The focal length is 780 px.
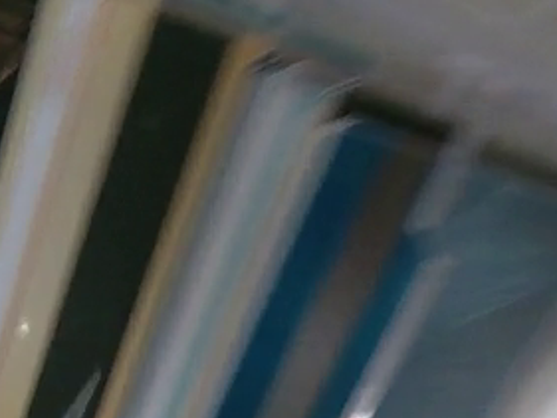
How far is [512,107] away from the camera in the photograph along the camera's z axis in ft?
0.49

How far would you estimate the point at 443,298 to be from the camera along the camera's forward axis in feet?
0.41

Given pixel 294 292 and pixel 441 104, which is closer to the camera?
pixel 294 292

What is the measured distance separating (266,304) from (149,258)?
2.9 centimetres

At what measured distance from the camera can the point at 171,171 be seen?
0.13 m

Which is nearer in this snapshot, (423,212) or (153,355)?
(423,212)

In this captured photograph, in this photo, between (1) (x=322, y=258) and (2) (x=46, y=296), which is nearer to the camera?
(1) (x=322, y=258)

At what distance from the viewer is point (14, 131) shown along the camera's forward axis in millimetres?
143

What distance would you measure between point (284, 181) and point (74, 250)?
4.3cm

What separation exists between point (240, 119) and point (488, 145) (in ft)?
0.13

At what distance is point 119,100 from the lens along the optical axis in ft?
0.43

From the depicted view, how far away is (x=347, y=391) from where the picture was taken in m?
0.13

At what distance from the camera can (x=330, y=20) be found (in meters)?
0.18

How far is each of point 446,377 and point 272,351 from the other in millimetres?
34

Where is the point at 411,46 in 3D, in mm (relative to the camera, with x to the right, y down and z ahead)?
(28, -34, 166)

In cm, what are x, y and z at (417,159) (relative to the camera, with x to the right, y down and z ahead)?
(2.0, -0.7, 11.2)

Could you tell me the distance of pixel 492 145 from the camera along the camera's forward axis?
11.8 cm

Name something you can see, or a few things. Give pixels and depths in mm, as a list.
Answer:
- credit cards (163, 272): 139 mm
